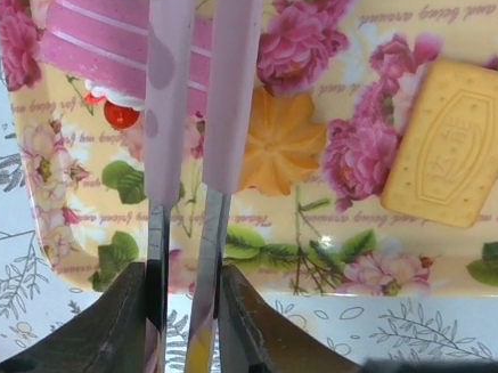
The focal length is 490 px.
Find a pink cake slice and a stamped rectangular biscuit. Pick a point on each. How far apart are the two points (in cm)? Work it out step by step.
Pink cake slice: pixel (95, 37), depth ≈ 17.0 cm
Stamped rectangular biscuit: pixel (474, 100), depth ≈ 16.6 cm
Difference across the image ≈ 13.1 cm
Depth difference = 17.0 − 16.6 = 0.4 cm
Straight-line distance = √(difference across the image² + depth difference²) = √(13.1² + 0.4²) = 13.1 cm
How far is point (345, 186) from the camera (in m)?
0.194
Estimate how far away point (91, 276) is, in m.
0.223
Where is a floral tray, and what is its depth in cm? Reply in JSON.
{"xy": [388, 0], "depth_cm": 17.0}
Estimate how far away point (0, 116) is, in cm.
22.2
